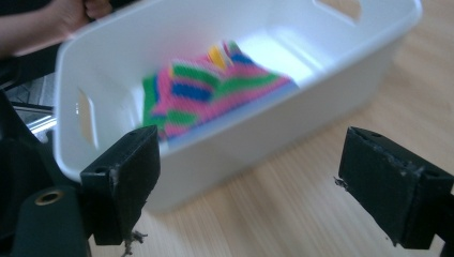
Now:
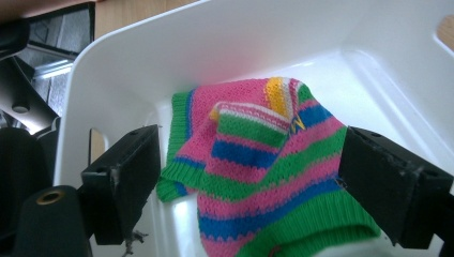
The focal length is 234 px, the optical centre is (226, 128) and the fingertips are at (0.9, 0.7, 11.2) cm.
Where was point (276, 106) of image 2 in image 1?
[216, 61]
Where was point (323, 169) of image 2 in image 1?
[255, 92]
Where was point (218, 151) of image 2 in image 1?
[175, 90]
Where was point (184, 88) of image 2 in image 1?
[150, 72]
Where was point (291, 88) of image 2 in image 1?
[225, 46]
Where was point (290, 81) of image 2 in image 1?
[223, 42]
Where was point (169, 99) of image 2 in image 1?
[141, 84]
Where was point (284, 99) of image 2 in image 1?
[221, 54]
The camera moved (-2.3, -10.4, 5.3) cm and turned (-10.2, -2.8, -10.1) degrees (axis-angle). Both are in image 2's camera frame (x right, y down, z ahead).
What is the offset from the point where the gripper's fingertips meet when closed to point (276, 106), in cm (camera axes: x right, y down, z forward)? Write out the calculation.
In image 1: (216, 61)
Lens distortion: small
Corrected for the turn = (216, 61) rotated by (10.2, 2.8, 10.1) degrees = (244, 13)
Disparity in y = 13 − 106 = -93 px
Pixels from centre = 13 − 128 = -115 px
Depth = (focal length × move down − pixels from centre × move ahead) / disparity = (234 × (-10.4) − (-115) × 5.3) / (-93) = (-2433.6 − (-609.5)) / (-93) = -1824.1 / (-93) = 19.6 cm
Right of the camera = (x − centre x) × depth / focal length = (276 − 226) × 19.6 / 234 = 4.2 cm
Down from the camera = (y − centre y) × depth / focal length = (106 − 128) × 19.6 / 234 = -1.8 cm
From the fingertips = (right, down, depth) − fingertips = (4.2, -1.8, 19.6) − (0.9, 0.7, 11.2) = (3.3, -2.5, 8.4) cm
If I closed now, would that point be between the fingertips? no
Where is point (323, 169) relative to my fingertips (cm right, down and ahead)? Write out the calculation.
In image 1: (255, 92)
Lens distortion: small
Corrected for the turn = (255, 92) rotated by (10.2, 2.8, 10.1) degrees = (278, 55)
Disparity in y = 55 − 169 = -114 px
Pixels from centre = 55 − 128 = -73 px
Depth = (focal length × move down − pixels from centre × move ahead) / disparity = (234 × (-10.4) − (-73) × 5.3) / (-114) = (-2433.6 − (-386.9)) / (-114) = -2046.7 / (-114) = 18.0 cm
Right of the camera = (x − centre x) × depth / focal length = (323 − 226) × 18.0 / 234 = 7.5 cm
Down from the camera = (y − centre y) × depth / focal length = (169 − 128) × 18.0 / 234 = 3.2 cm
From the fingertips = (right, down, depth) − fingertips = (7.5, 3.2, 18.0) − (0.9, 0.7, 11.2) = (6.6, 2.5, 6.8) cm
If I closed now, would that point be between the fingertips? no
